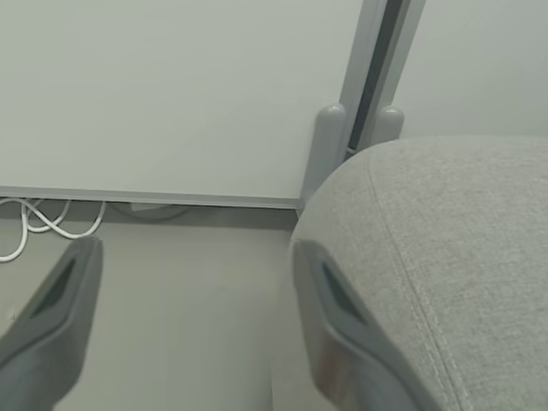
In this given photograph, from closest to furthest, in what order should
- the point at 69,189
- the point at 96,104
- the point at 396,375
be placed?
the point at 396,375 → the point at 96,104 → the point at 69,189

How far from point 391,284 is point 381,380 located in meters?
0.219

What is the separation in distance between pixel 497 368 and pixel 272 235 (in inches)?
23.94

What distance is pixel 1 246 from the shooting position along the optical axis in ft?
2.303

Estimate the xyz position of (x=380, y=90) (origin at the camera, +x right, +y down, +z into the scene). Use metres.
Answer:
(0.140, -0.153, 0.685)

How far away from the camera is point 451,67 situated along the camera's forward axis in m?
0.674

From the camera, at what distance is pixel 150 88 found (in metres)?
0.640

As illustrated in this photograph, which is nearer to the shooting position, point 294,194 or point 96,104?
point 96,104

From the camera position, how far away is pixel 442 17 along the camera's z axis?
0.633m

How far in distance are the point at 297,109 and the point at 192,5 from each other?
0.196m

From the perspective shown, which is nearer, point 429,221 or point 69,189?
point 429,221

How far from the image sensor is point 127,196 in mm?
735

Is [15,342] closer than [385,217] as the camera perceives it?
Yes

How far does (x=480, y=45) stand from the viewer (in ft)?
2.167

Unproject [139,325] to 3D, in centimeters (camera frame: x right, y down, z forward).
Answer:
(-18.0, 16.1, 62.9)

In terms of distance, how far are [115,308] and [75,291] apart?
603mm

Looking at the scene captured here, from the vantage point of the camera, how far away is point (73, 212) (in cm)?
79.0

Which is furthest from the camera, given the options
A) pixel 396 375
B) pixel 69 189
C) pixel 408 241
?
pixel 69 189

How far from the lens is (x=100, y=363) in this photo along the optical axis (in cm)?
57.0

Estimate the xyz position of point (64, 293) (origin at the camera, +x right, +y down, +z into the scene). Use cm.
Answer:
(-3.9, 1.6, 8.4)

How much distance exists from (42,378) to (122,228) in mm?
739

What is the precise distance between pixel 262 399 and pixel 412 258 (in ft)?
1.164

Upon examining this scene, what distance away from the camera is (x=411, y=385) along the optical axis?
0.071m
